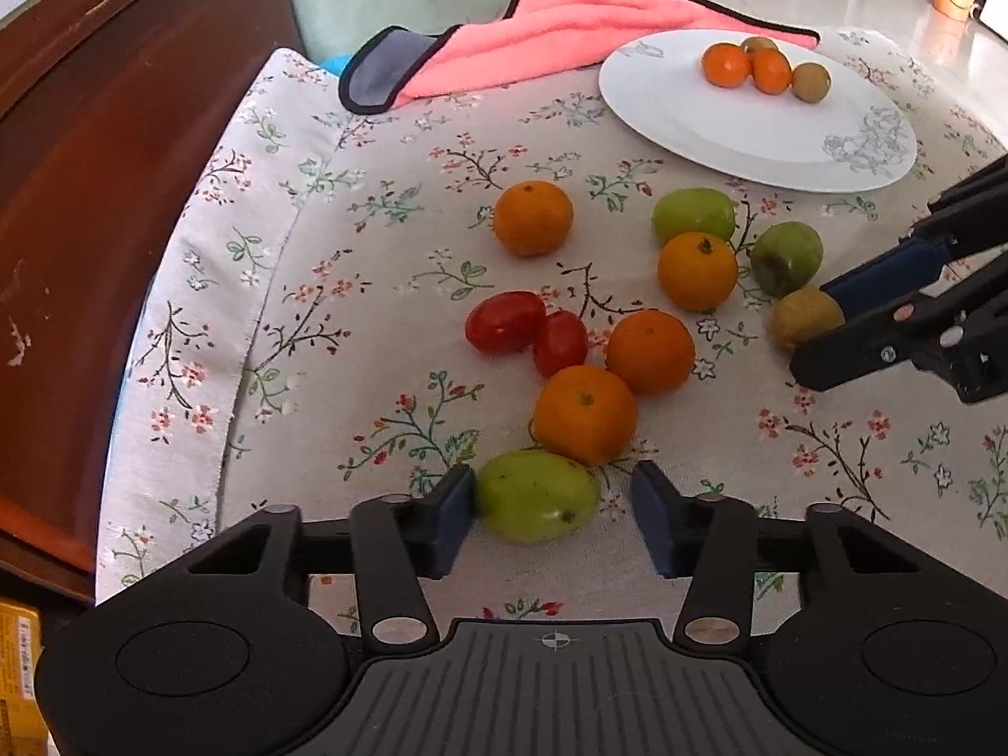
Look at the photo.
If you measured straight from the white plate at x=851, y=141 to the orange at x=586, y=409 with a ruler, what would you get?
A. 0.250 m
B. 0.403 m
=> A.
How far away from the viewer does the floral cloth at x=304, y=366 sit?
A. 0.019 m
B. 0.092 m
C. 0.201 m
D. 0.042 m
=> C.
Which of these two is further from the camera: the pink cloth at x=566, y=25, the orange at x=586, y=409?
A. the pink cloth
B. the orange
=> A.
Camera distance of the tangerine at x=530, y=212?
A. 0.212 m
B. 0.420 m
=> A.
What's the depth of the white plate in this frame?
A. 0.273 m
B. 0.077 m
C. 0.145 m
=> A.
